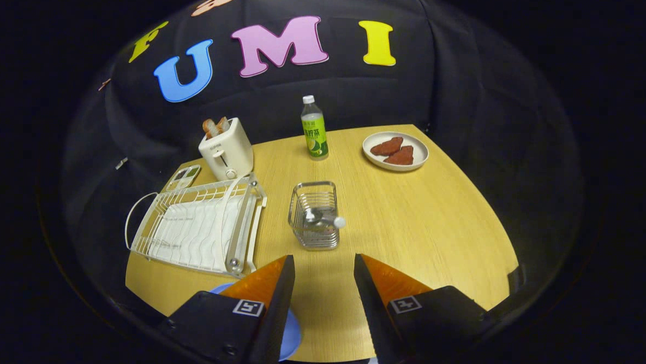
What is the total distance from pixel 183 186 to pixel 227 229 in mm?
367

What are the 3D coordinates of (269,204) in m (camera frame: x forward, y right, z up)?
(0.404, -0.125, -0.060)

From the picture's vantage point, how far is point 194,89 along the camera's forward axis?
1.648 ft

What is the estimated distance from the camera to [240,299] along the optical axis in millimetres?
63

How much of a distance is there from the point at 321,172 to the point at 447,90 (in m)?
0.806

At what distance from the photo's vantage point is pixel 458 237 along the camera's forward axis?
249 millimetres

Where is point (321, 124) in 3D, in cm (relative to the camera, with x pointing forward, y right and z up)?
(45.1, -0.5, 17.5)

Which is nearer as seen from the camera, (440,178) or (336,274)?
(336,274)

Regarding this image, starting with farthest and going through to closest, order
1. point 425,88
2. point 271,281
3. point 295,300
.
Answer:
point 425,88 > point 295,300 > point 271,281

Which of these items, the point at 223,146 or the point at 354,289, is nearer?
the point at 354,289

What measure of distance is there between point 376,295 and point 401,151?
47.3 centimetres

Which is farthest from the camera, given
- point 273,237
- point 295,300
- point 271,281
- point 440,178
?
point 440,178

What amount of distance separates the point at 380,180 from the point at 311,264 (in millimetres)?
268

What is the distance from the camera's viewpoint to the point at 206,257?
293mm

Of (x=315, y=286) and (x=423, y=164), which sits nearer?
(x=315, y=286)

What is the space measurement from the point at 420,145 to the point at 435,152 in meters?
0.056

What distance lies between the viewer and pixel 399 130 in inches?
24.19

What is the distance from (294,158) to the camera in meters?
0.547

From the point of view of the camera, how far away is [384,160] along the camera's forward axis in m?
0.455

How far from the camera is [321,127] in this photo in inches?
17.93

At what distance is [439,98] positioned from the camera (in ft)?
2.232

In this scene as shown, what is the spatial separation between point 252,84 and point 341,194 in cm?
59.3

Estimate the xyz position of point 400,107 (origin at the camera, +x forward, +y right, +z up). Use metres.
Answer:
(0.730, 0.370, 0.413)
